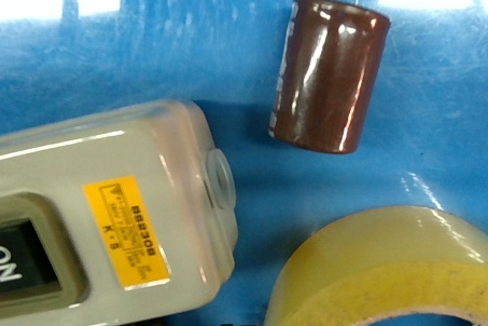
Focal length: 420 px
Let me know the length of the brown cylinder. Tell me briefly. 4.2 cm, roughly.
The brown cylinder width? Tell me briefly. Close to 2.8 cm.
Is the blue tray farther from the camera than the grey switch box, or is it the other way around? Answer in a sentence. The more distant is the blue tray.
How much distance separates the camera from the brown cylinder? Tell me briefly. 11.8 cm.
